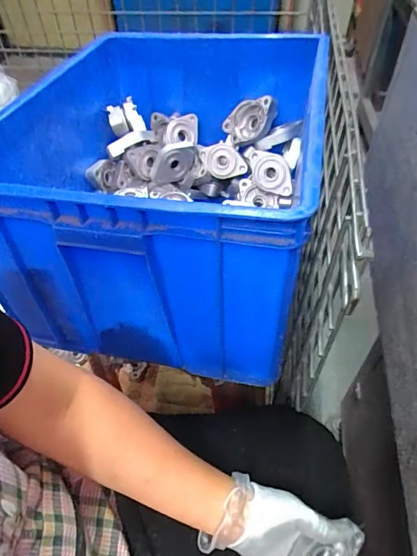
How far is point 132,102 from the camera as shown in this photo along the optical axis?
783 millimetres

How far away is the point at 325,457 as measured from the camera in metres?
0.484

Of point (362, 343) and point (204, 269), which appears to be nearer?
point (204, 269)

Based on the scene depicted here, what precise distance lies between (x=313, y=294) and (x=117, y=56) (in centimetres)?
58.1

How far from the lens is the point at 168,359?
0.564 meters

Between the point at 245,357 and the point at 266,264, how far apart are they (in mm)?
165

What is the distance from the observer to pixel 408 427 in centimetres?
37.3

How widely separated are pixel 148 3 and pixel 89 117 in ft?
1.910

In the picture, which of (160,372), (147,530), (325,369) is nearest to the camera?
(147,530)

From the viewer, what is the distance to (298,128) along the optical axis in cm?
76.4

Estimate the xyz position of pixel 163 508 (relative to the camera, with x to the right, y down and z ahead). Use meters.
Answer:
(-0.047, 0.237, 0.402)

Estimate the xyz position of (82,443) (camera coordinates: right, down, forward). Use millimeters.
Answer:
(-114, 150, 354)

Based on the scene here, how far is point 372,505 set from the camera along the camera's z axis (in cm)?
72.8

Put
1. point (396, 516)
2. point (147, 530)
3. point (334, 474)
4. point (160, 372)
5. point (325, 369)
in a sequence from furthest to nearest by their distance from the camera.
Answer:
point (325, 369)
point (160, 372)
point (396, 516)
point (334, 474)
point (147, 530)

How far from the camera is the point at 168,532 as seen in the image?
1.345 feet

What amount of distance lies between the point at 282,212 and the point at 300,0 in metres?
0.955

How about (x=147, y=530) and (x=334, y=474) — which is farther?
(x=334, y=474)

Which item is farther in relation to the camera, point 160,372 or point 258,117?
point 160,372

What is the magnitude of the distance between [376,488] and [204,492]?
494mm

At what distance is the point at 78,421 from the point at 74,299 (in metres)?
0.194

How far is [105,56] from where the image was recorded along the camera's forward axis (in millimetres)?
751

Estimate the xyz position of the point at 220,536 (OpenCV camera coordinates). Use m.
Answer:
(0.013, 0.262, 0.398)

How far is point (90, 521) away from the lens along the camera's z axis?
39.2cm
